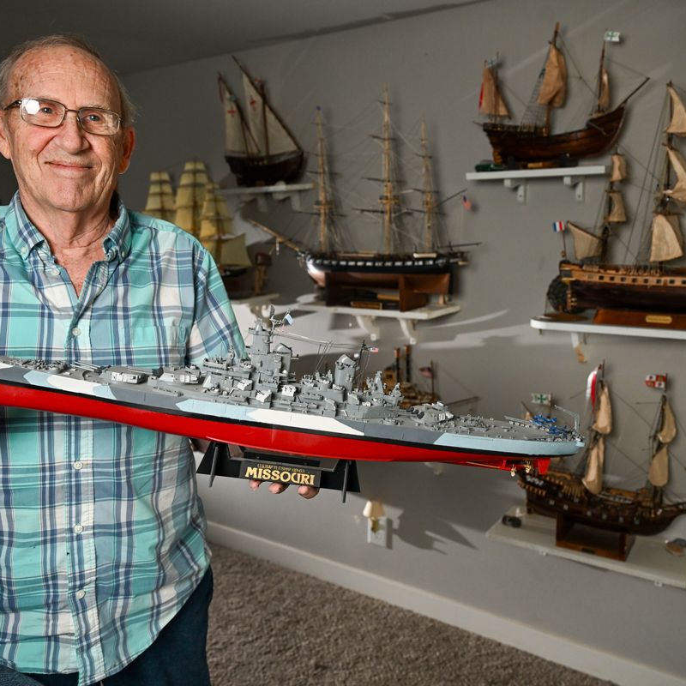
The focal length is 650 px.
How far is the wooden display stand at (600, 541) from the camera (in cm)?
304.3
